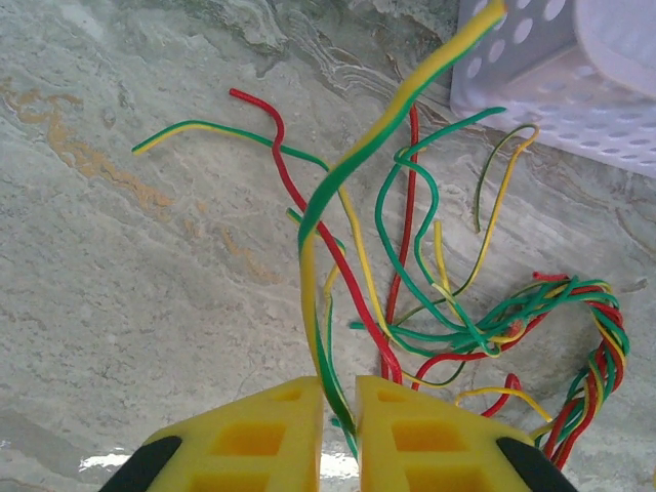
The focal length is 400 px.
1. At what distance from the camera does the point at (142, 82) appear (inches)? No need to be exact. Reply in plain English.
From where the picture was taken, the point at (142, 82) is about 6 inches away.
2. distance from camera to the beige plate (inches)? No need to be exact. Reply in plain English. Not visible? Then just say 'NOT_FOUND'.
NOT_FOUND
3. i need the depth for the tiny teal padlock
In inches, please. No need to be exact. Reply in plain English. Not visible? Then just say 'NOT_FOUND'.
NOT_FOUND
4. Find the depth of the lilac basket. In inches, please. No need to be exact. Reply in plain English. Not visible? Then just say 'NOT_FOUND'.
As far as I can tell, the lilac basket is 6 inches from the camera.
